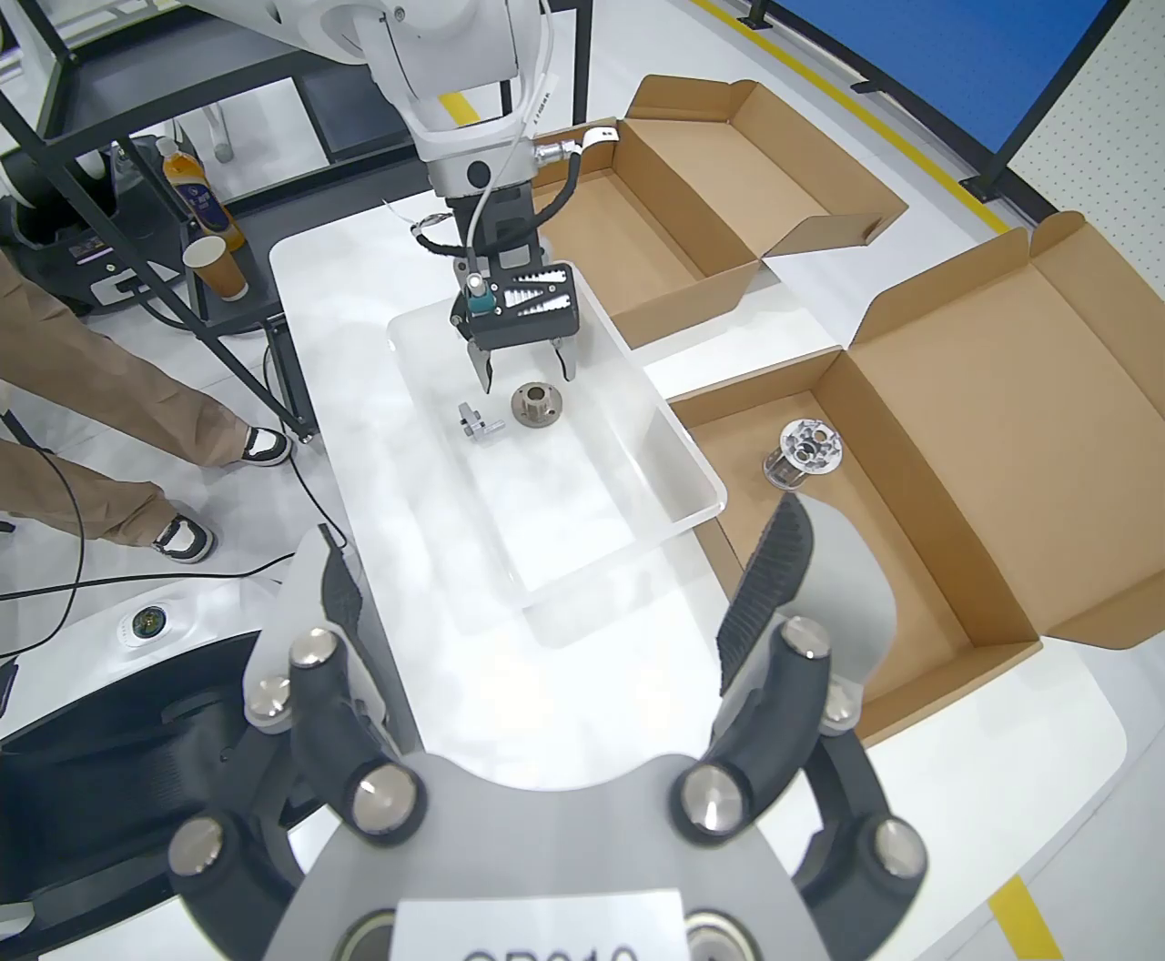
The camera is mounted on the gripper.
Q1. At what distance from the camera does the round metal hub at 535,405 appear in metres?
A1. It's roughly 0.461 m from the lens.

Q2. Looking at the round metal hub at 535,405, how wide is it in metres?
A2. Just about 0.053 m.

Q3. How much distance separates the camera from the bolt at 803,635 in metres?
A3. 0.075 m or so.

Q4. If you stretched a string from the bolt at 803,635 straight to the round metal hub at 535,405, how long would it be in metres?
A4. About 0.406 m, straight-line.

